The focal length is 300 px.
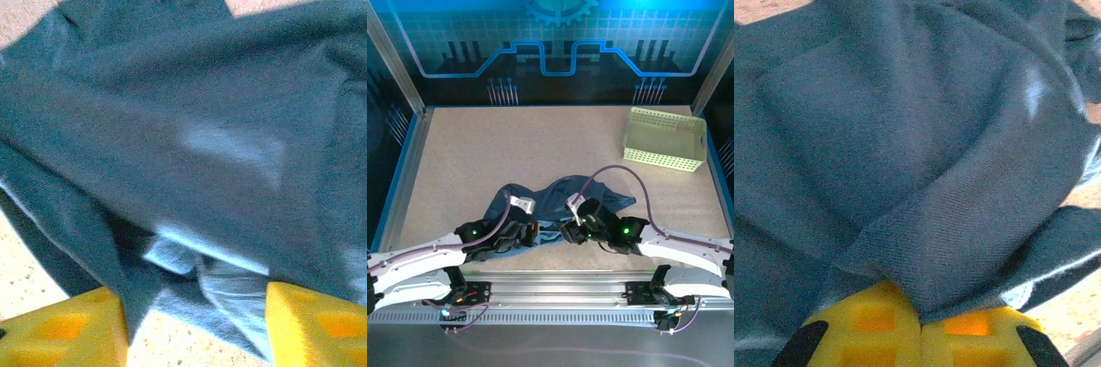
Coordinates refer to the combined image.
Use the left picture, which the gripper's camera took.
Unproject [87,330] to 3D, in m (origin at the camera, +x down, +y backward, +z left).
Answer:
(0.032, -0.065, 0.021)

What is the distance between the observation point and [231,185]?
4.35 inches

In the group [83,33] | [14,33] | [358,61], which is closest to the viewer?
[358,61]

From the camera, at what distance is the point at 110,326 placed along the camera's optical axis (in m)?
0.07

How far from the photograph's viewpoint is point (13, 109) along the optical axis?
0.10 m

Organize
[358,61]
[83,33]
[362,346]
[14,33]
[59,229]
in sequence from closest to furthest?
[362,346] < [59,229] < [358,61] < [83,33] < [14,33]

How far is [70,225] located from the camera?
0.305ft

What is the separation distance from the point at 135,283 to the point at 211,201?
0.04m

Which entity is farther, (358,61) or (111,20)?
(111,20)

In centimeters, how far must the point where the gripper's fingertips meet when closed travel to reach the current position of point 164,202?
3.2

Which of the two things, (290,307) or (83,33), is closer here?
(290,307)

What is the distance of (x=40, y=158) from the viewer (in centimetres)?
10.1

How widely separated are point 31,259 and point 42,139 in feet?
0.49

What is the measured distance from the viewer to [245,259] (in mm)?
98

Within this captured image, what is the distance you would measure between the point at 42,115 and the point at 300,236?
10.1cm

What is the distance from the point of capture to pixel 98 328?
6.6cm

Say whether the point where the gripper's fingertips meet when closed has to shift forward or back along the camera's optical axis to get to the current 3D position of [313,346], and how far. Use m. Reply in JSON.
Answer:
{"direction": "back", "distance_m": 0.035}

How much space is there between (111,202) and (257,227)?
0.167 ft

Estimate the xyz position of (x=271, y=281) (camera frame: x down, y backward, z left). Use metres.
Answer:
(0.032, -0.098, -0.029)

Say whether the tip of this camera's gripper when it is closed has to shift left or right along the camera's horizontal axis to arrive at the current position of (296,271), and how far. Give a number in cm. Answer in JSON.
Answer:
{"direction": "right", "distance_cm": 3.3}

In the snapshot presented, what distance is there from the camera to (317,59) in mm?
174

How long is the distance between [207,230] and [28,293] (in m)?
0.17

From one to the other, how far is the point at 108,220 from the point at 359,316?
0.260 feet

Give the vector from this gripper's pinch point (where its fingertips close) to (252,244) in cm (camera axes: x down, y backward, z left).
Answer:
(-1.5, -0.8, -1.9)

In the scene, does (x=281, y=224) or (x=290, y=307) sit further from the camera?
(x=281, y=224)

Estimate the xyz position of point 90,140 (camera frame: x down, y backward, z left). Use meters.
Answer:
(-0.015, -0.104, 0.032)

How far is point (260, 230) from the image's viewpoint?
4.14 inches
